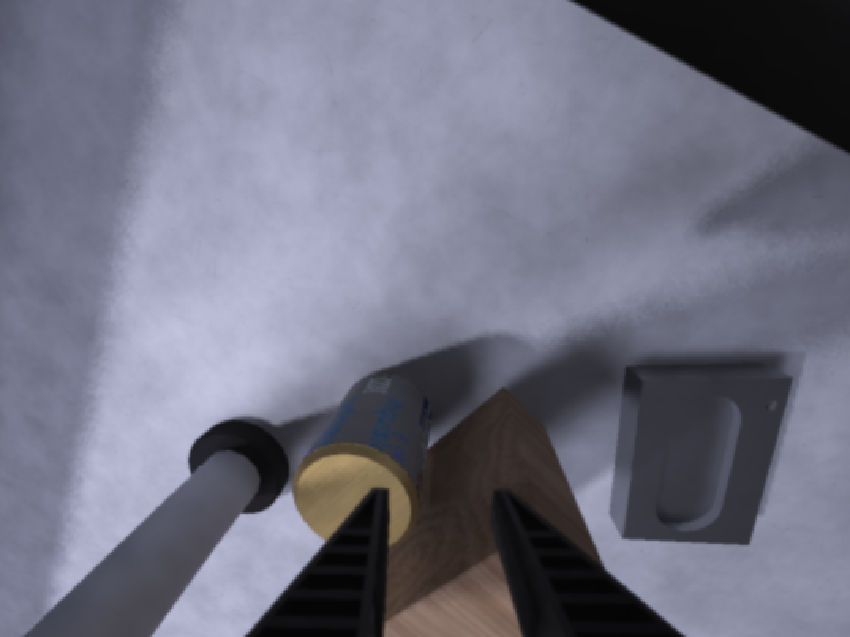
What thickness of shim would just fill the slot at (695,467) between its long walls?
43 mm
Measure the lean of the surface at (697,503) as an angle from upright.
90°
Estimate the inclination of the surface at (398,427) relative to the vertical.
0°
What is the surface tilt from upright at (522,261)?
90°
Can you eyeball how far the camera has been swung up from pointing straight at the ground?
14°
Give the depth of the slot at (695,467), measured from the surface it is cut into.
8 mm
